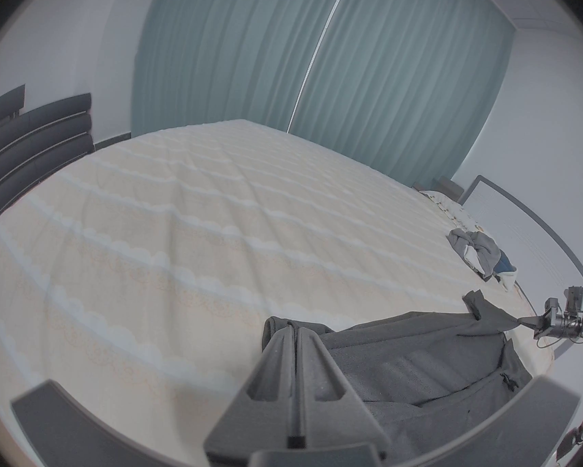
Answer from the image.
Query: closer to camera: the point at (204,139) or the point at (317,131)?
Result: the point at (204,139)
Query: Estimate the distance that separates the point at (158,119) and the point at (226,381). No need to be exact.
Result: 238 cm
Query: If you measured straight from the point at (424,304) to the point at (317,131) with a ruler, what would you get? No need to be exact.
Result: 152 cm
